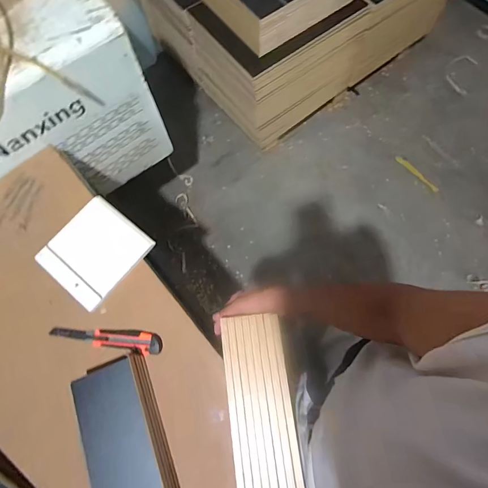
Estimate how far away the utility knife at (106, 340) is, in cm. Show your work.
Edges: (54, 327), (163, 347)
Actual size across the view ≈ 22.3 cm
Size in the image = √((163 - 54)² + (347 - 327)²) = 111 px
Focal length ≈ 330 px
Distance from the camera = focal length × actual size / size in the image = 330 × 22.3 / 111 = 66.3 cm
